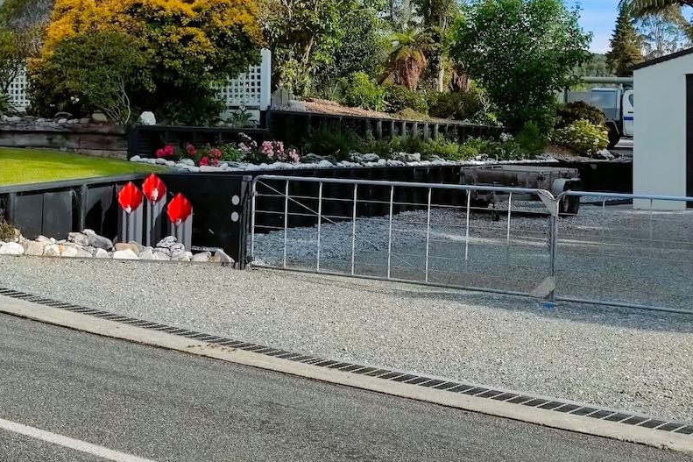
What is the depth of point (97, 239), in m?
11.914
